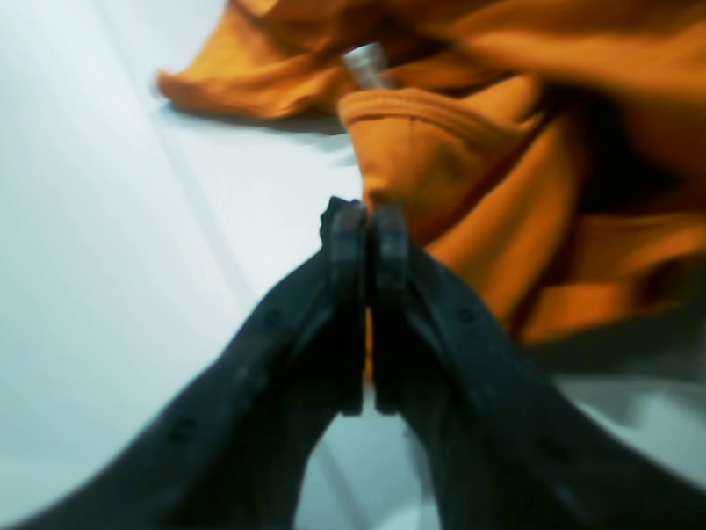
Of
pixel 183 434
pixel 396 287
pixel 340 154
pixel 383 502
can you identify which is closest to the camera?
pixel 183 434

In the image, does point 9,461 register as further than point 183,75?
No

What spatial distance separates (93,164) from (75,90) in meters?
0.064

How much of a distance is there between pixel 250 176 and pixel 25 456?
149 millimetres

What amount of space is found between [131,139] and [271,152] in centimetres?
8.0

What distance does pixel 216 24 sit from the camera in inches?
11.80

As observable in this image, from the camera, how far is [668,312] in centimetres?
17.7

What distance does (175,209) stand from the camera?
0.767ft

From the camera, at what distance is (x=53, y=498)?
0.178 meters

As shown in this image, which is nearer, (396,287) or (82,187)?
(396,287)

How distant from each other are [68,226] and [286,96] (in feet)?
0.408

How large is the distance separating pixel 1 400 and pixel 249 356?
0.184 metres

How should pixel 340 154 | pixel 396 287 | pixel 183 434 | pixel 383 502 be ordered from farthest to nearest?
1. pixel 340 154
2. pixel 383 502
3. pixel 396 287
4. pixel 183 434

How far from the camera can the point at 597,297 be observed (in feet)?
0.528

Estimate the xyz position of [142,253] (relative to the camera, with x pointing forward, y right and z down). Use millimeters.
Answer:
(225, -97, -5)

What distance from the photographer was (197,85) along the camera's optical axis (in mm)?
253

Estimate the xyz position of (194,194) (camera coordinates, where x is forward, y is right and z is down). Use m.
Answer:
(0.237, -0.077, -0.034)

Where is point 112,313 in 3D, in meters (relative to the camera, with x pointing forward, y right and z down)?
(0.211, -0.104, 0.021)

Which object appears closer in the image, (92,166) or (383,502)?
(383,502)

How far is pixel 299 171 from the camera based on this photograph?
0.770 ft

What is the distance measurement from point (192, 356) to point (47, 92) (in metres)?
0.201

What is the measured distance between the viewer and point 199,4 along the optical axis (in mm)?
313

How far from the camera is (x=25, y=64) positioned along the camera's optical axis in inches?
12.03
